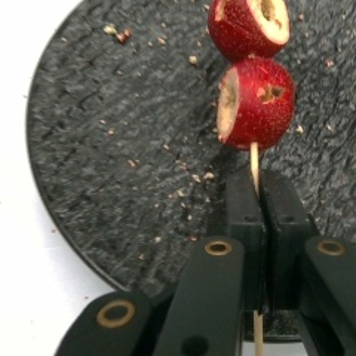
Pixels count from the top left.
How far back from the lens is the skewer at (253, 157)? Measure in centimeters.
~10.1 cm
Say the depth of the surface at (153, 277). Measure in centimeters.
~11.8 cm
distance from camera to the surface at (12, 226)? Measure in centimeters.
~15.0 cm
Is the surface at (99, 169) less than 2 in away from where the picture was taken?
no
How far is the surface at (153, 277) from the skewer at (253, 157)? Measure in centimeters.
~5.6 cm
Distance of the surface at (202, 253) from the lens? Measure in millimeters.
~70 mm
